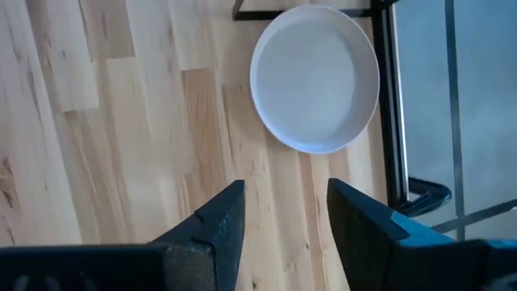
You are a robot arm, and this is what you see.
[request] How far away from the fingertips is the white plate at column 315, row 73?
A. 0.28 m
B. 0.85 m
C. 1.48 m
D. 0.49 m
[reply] A
